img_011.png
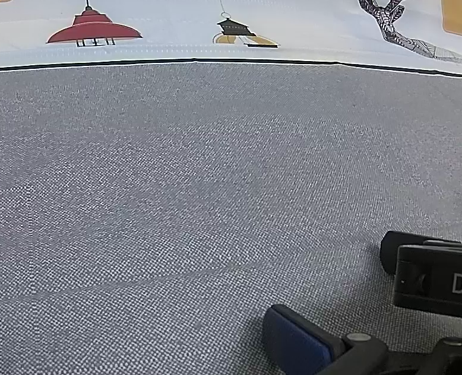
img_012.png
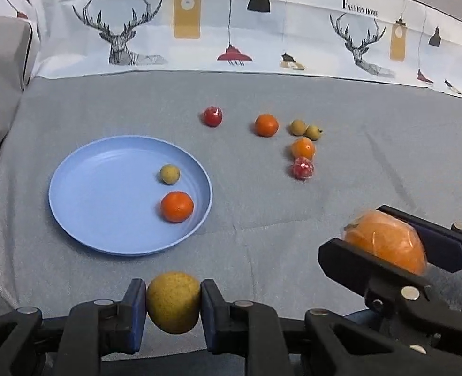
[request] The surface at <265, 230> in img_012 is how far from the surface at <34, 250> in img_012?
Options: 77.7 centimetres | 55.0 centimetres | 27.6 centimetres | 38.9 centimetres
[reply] 27.6 centimetres
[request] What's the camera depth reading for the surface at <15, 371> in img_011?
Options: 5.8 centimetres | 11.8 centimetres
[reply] 11.8 centimetres
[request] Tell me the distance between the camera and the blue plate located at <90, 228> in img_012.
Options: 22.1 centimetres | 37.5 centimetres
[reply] 37.5 centimetres
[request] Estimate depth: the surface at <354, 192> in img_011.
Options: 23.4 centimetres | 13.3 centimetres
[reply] 23.4 centimetres
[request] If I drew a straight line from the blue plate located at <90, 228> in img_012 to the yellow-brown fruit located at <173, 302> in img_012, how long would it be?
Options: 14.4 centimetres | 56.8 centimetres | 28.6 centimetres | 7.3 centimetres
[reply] 28.6 centimetres
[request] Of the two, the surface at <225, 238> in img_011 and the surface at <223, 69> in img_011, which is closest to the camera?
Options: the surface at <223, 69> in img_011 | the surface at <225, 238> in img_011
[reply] the surface at <225, 238> in img_011
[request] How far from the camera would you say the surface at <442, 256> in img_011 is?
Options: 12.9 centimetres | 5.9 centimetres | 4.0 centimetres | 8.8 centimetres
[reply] 12.9 centimetres
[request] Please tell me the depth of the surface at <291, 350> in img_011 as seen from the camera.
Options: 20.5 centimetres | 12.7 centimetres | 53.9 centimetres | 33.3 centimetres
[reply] 12.7 centimetres
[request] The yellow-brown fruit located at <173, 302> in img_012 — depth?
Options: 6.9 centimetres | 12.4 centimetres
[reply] 12.4 centimetres
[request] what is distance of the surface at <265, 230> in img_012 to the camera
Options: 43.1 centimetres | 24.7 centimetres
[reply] 43.1 centimetres
